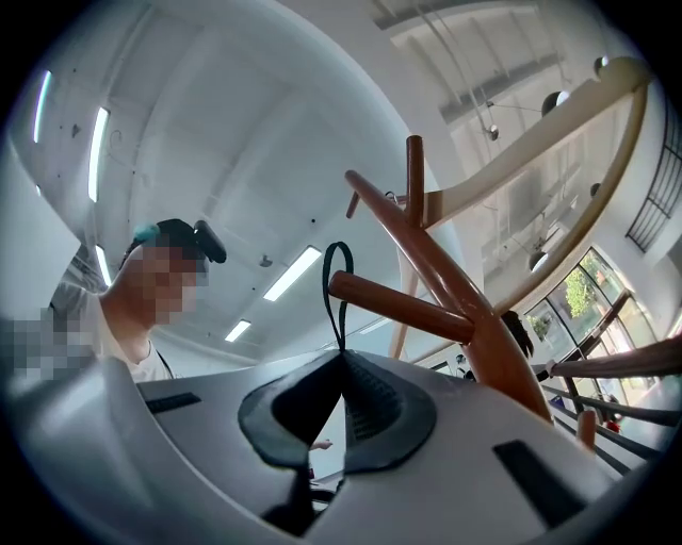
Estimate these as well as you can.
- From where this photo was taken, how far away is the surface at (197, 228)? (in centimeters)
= 27.6
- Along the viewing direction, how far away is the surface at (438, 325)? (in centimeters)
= 8.3
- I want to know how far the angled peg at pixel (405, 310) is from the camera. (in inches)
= 3.4
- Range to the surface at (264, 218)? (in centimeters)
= 243.8
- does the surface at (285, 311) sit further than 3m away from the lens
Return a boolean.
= True
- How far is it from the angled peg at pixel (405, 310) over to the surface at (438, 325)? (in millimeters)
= 22
